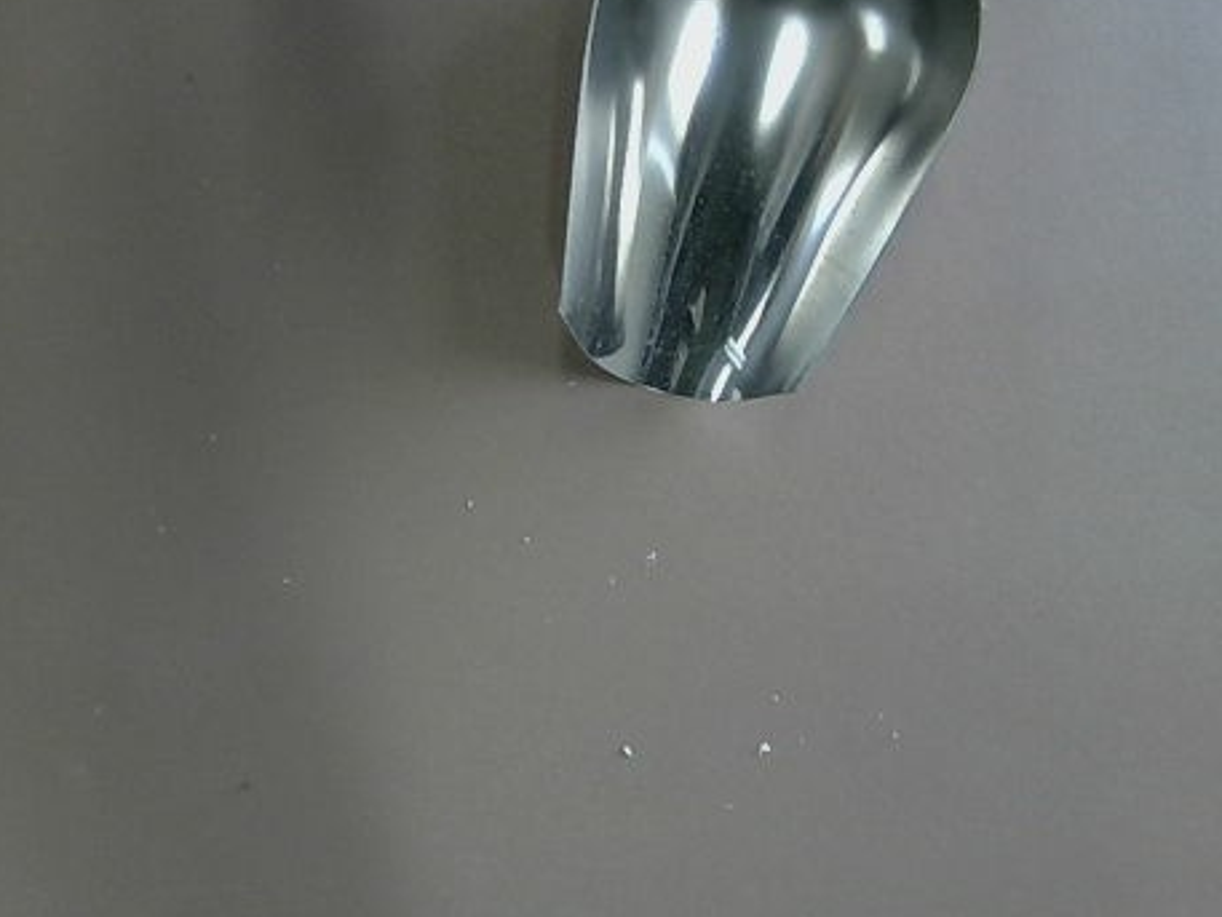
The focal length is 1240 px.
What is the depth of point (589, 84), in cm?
30.8
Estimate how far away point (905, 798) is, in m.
0.358
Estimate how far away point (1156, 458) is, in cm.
36.1
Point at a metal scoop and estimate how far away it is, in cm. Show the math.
Position in the image: (787, 4)
Edge pixels: (591, 25), (963, 87)
Span in the image = √((963 - 591)² + (87 - 25)²) = 377 px
Physical span ≈ 9.5 cm
Distance from the camera = focal length · physical span / span in the image = 1240 · 9.5 / 377 = 31.2 cm
